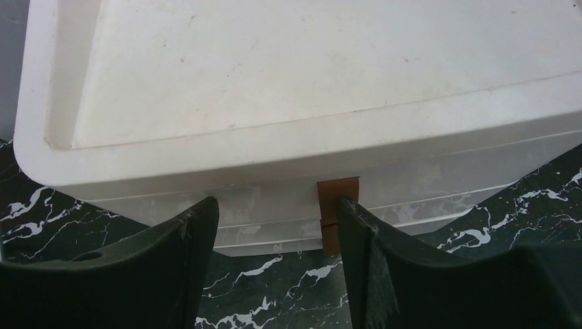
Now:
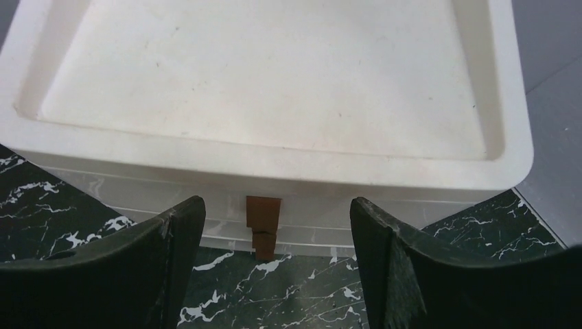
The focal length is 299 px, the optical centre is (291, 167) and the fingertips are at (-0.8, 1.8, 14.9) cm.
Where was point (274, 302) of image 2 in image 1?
[328, 311]
